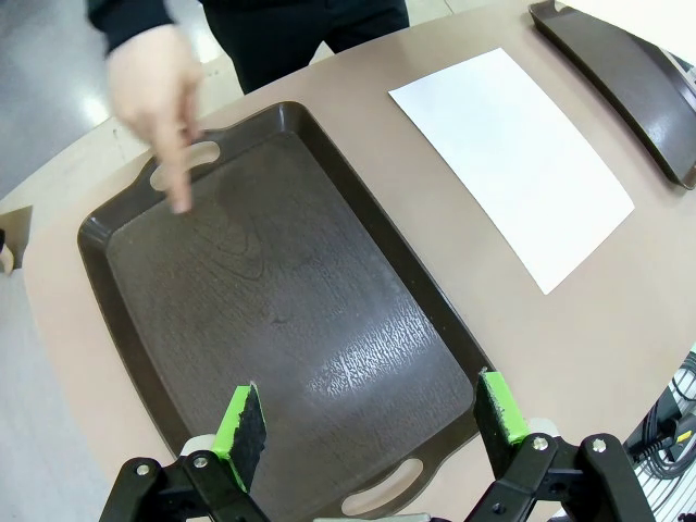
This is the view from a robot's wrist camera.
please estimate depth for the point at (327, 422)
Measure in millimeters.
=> I'd say 345 millimeters.
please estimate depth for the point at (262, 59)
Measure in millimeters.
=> I'd say 575 millimeters.
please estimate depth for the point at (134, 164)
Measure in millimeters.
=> I'd say 394 millimeters.
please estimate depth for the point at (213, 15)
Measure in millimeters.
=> I'd say 494 millimeters.
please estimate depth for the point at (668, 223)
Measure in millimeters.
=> I'd say 434 millimeters.
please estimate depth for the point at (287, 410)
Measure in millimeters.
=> I'd say 345 millimeters.
